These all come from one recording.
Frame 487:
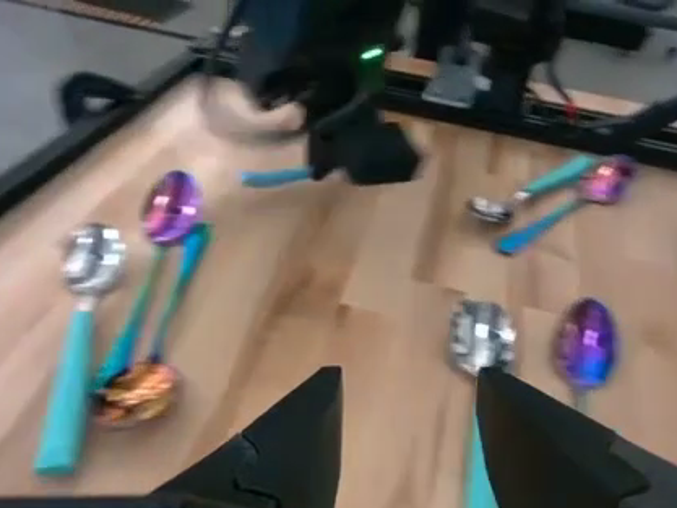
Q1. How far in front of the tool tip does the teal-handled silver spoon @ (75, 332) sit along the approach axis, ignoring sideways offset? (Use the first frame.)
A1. 198 mm

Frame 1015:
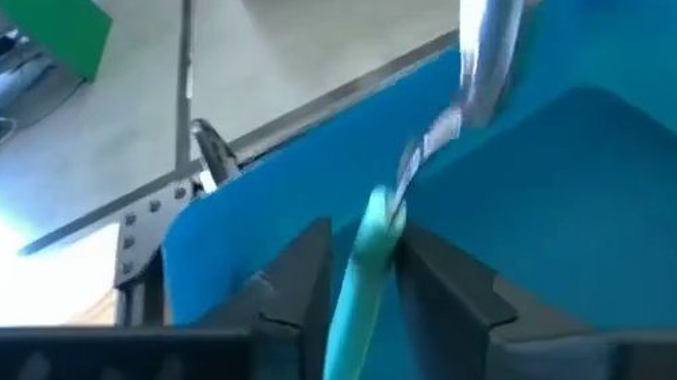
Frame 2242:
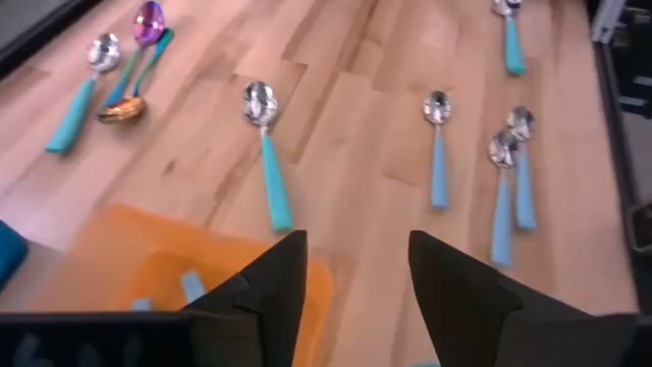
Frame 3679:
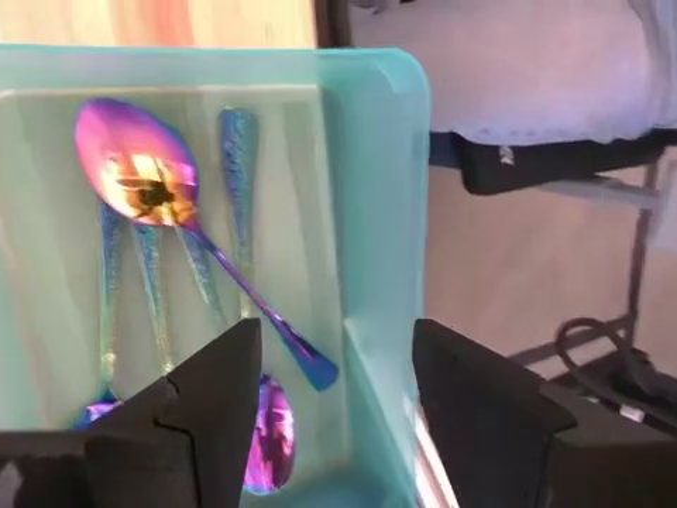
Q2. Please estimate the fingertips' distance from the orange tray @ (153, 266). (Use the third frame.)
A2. 247 mm

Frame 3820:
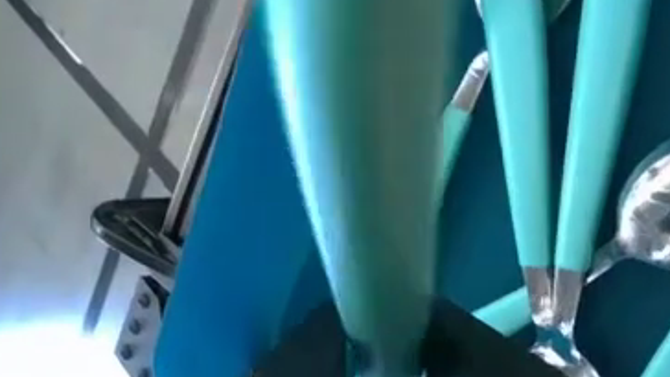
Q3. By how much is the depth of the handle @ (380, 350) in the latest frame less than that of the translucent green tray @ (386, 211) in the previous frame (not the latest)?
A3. 158 mm

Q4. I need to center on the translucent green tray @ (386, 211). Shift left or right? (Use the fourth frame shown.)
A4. right

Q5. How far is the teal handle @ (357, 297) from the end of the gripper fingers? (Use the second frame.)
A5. 15 mm

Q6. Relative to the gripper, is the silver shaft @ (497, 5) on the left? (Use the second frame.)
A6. no

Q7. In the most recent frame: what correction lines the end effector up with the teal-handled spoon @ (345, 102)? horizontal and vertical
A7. left 8 mm, up 45 mm

